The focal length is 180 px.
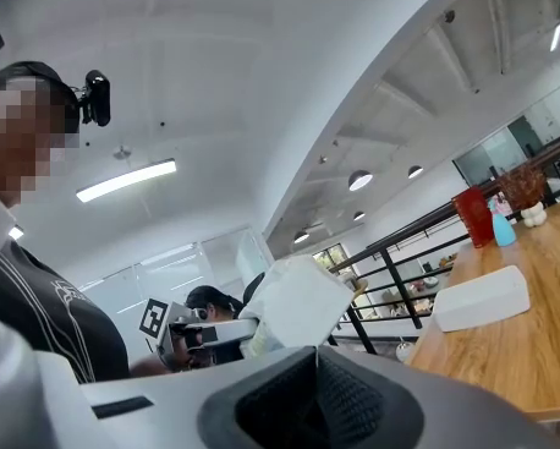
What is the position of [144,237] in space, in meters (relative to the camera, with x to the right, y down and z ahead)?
(-2.325, 0.155, 2.930)

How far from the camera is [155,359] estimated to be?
206 mm

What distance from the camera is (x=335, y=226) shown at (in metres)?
6.30

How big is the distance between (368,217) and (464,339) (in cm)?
709.0

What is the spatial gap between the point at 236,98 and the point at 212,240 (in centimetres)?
223.1

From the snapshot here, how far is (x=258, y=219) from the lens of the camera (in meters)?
3.56

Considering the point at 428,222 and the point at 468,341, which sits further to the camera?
the point at 428,222

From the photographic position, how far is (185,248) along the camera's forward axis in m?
3.00

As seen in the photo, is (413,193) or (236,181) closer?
(236,181)

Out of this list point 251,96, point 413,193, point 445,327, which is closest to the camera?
point 445,327

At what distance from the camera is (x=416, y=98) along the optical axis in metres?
3.33

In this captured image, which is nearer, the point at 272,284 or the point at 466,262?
the point at 272,284

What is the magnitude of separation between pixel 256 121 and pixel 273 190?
3.829 feet

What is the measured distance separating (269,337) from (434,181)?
22.458 ft

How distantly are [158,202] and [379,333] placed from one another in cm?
398.1

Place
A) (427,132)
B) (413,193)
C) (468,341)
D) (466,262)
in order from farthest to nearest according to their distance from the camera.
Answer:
1. (413,193)
2. (427,132)
3. (466,262)
4. (468,341)

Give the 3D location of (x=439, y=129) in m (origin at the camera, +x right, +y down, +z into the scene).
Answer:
(4.512, -3.092, 4.081)

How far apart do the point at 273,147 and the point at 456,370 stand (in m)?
2.82

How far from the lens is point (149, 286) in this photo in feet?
8.71

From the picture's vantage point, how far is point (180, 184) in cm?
333.2

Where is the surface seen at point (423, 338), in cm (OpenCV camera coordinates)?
(34.6, 27.2, 31.1)

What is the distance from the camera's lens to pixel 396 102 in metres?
3.37

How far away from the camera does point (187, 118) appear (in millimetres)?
2478
